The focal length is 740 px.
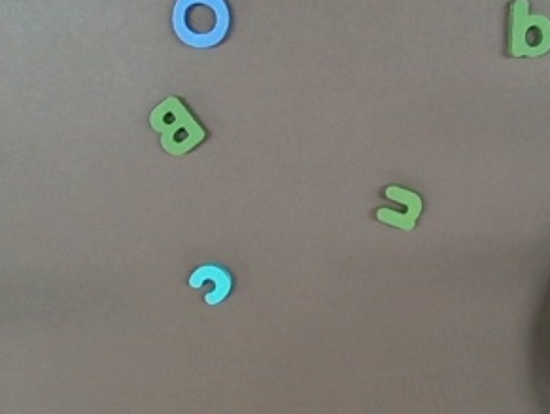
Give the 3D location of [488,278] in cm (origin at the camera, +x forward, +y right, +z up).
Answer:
(45.4, 13.6, -4.6)

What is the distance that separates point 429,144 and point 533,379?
171 millimetres

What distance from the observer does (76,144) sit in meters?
0.454

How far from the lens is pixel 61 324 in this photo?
0.480 meters

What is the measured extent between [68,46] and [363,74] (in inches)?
6.83

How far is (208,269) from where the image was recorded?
18.04 inches

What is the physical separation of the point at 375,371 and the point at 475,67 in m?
0.202

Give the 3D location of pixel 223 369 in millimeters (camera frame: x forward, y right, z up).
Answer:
(479, -33, -107)

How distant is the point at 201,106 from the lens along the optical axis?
0.444m

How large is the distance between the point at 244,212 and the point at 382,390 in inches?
5.86

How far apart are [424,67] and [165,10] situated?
15.4cm

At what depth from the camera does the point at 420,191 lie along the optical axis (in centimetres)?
44.6

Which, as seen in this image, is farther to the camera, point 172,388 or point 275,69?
point 172,388

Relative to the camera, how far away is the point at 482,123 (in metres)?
0.434

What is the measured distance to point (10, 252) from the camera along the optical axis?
0.471 m

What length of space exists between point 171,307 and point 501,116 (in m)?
0.237

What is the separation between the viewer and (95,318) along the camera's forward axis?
0.477 m

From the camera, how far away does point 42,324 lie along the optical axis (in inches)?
18.91

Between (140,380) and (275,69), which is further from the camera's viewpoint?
(140,380)

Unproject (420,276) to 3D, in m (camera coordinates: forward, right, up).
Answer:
(0.457, 0.092, -0.044)
